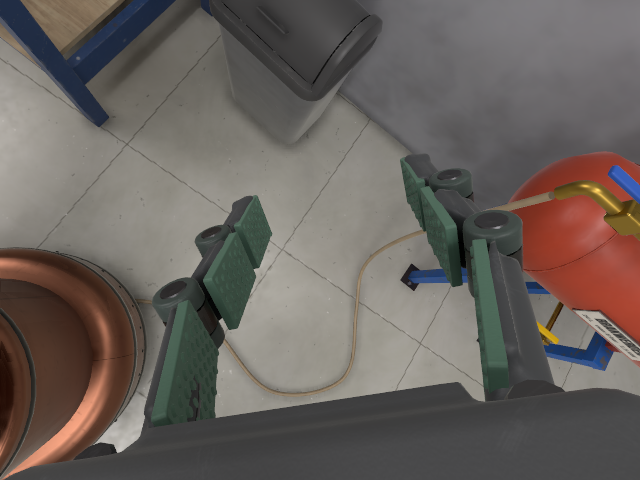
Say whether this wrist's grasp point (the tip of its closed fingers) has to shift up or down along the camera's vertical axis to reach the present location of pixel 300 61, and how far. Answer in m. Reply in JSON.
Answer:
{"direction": "up", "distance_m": 0.357}

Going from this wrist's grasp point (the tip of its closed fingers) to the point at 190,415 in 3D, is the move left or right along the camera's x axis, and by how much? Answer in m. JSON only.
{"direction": "left", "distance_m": 0.037}

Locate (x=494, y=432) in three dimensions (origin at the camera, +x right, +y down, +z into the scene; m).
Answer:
(0.019, 0.021, 0.039)

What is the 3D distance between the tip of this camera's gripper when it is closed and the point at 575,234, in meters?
0.571

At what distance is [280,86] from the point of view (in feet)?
2.762

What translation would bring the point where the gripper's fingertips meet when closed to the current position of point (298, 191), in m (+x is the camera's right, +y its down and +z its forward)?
(-0.074, -0.142, 0.980)

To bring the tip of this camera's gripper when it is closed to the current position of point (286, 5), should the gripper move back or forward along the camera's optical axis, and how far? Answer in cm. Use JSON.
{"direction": "forward", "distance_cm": 53.4}

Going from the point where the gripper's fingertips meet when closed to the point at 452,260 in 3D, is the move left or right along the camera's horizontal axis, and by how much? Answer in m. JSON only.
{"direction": "right", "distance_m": 0.037}

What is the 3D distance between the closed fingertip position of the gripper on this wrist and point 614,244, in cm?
60.0

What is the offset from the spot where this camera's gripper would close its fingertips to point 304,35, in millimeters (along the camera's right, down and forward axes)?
(-36, -394, 547)

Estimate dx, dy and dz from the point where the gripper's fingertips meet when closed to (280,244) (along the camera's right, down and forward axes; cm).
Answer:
(-12.8, 2.6, 94.7)

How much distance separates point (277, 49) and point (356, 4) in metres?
0.182

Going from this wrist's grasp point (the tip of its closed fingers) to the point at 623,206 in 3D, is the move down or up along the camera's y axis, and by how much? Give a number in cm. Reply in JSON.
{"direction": "up", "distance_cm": 2.6}

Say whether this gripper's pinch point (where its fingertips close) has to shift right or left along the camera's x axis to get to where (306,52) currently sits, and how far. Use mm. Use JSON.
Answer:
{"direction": "left", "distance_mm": 33}

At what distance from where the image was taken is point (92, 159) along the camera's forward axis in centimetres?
102.8

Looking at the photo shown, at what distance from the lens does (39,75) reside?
102.4cm

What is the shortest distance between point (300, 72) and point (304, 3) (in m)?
0.122

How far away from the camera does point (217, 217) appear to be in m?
1.085

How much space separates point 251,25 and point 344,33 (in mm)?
199

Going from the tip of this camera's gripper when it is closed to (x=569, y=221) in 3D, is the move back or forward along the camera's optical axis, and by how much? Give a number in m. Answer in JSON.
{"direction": "forward", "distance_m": 0.413}
